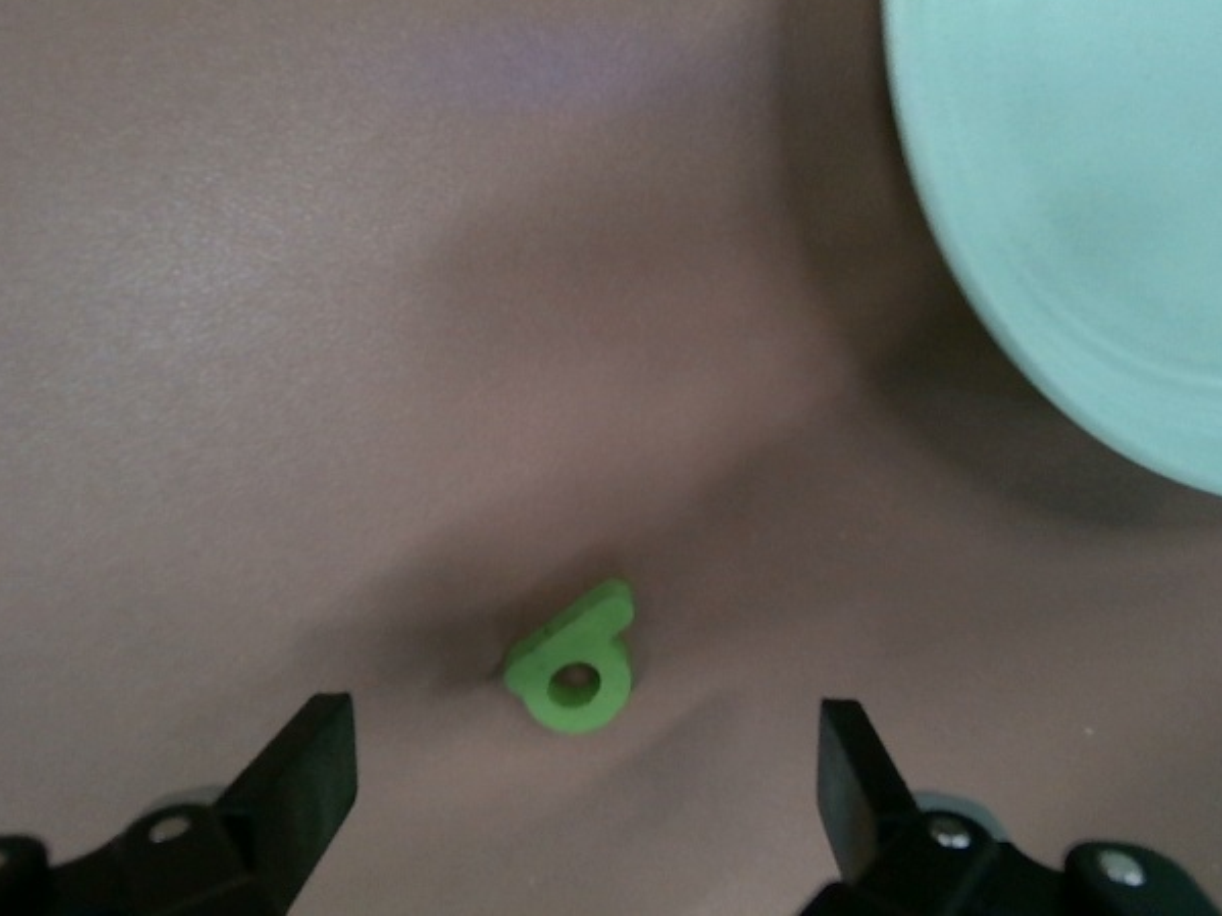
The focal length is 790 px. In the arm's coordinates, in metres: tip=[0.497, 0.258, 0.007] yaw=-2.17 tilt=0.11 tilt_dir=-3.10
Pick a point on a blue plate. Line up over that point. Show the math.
Blue plate: pixel (1096, 84)
Spot straight below the gripper: (593, 698)
Offset right in the picture ≈ 0.099 m
Offset up in the picture ≈ 0.125 m
Picture right, in the arm's axes = (cos(yaw), sin(yaw)) = (cos(-2.17), sin(-2.17)) = (-0.564, -0.826)
Picture up, in the arm's axes = (-sin(yaw), cos(yaw)) = (0.826, -0.564)
Move = offset right · picture right + offset up · picture up = 0.099 · (-0.564, -0.826) + 0.125 · (0.826, -0.564) = (0.047, -0.152) m
New position = tip + move = (0.497, 0.258) + (0.047, -0.152) = (0.544, 0.106) m
Length of the move = √(0.047² + (-0.152)²) = 0.159 m
Lined up before the move (within 0.02 m)? 0.159 ≥ 0.02, so no
